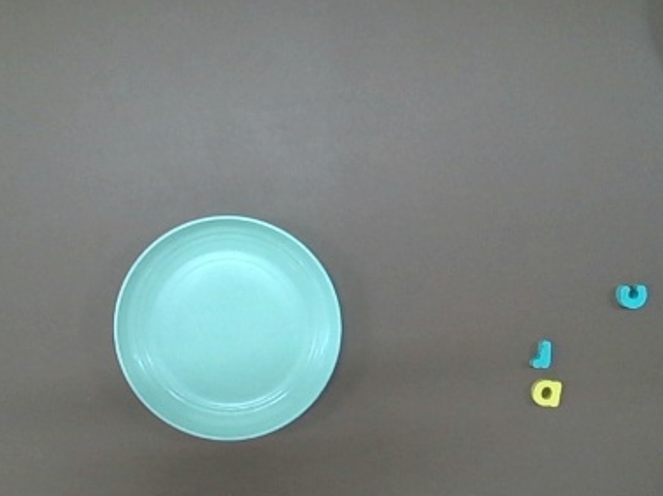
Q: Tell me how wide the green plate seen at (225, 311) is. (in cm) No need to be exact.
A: Around 20 cm.
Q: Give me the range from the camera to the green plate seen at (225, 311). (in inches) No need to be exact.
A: Around 24 in.
